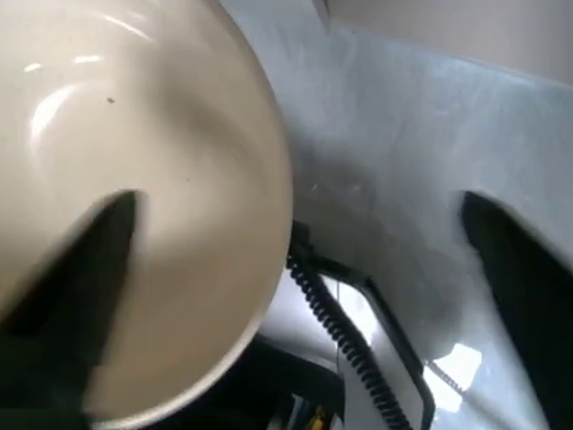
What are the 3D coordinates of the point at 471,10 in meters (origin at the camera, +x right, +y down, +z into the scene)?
(0.215, -0.240, 0.537)

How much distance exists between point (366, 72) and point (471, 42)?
0.173 meters

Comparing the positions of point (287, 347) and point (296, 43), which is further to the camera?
point (296, 43)

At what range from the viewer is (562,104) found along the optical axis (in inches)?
25.09

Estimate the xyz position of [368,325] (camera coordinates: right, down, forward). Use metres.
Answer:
(0.084, 0.115, 0.477)

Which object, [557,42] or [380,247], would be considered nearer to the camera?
[557,42]

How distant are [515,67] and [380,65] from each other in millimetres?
199

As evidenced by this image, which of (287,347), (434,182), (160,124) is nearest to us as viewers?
(160,124)

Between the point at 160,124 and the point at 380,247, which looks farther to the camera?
the point at 380,247

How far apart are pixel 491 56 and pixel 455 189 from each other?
0.204 m

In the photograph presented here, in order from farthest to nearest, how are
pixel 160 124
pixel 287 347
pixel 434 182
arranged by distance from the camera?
1. pixel 434 182
2. pixel 287 347
3. pixel 160 124

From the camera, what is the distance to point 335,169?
2.337 feet

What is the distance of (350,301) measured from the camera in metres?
0.475

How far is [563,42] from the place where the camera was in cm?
51.9

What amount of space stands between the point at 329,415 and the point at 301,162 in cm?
37.3

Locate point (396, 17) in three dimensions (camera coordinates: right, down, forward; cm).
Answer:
(13.2, -24.1, 55.6)

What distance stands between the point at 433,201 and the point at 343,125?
0.583ft

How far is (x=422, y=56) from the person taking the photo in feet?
2.188

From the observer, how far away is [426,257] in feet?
2.302

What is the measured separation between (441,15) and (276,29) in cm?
25.8

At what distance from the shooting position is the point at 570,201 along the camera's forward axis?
64.9 cm

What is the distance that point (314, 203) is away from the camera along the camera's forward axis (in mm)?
727

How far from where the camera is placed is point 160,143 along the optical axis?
17.2 cm
